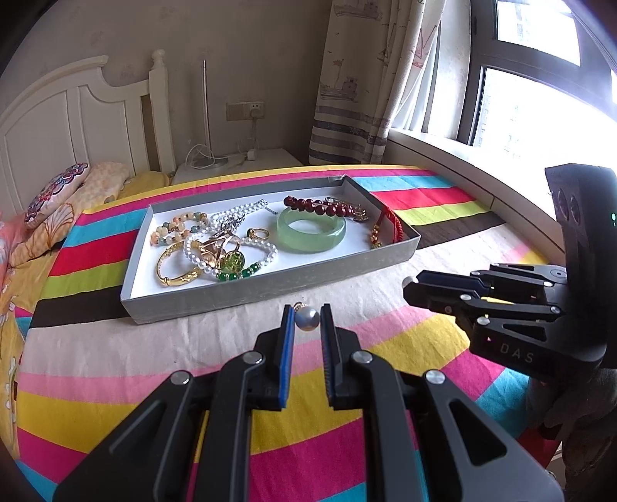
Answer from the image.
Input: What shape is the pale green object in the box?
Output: It is a round ring with an open middle.
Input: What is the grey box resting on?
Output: A striped bedspread
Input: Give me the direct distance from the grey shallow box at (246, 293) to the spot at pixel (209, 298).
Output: 3.1 centimetres.
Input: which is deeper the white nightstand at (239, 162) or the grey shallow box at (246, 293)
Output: The white nightstand.
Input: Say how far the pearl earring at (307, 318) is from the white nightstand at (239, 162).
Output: 93.3 centimetres.
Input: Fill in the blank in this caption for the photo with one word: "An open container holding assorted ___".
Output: Jewelry
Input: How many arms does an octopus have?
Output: Eight arms
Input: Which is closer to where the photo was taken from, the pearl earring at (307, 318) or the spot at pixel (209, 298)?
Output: The pearl earring at (307, 318).
